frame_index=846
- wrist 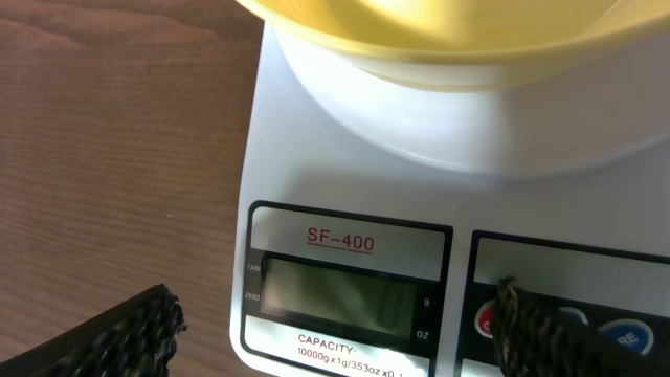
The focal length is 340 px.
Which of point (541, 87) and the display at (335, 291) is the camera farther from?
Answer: the display at (335, 291)
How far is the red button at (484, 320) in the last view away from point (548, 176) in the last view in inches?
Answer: 1.8 in
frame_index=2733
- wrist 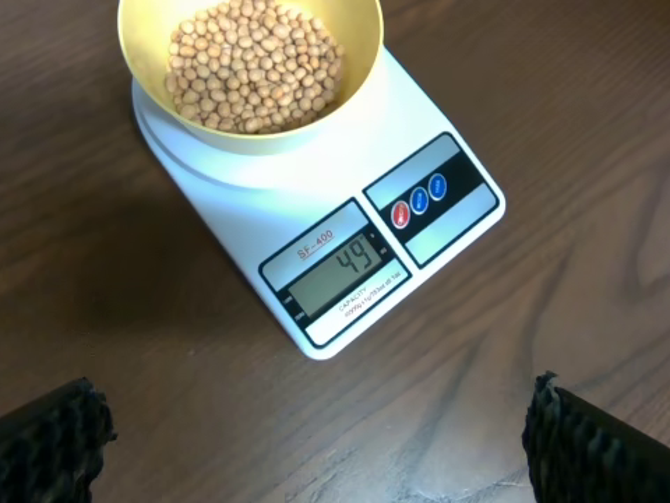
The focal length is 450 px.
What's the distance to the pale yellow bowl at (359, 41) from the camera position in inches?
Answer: 8.9 in
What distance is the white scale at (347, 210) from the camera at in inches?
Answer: 9.9 in
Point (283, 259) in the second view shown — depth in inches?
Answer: 9.4 in
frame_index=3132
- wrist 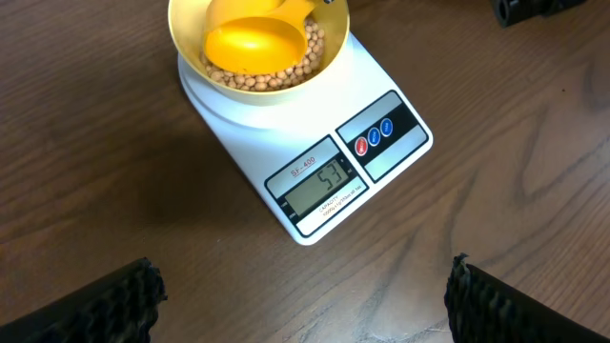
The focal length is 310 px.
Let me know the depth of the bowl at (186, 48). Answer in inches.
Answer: 8.0 in
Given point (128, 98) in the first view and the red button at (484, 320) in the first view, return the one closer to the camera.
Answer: the red button at (484, 320) in the first view
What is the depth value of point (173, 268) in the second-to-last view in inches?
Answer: 10.0 in
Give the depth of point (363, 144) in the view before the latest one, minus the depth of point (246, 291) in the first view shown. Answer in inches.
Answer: 5.4 in
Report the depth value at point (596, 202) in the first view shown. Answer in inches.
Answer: 3.6 in
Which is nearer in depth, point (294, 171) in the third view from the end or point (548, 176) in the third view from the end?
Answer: point (548, 176) in the third view from the end
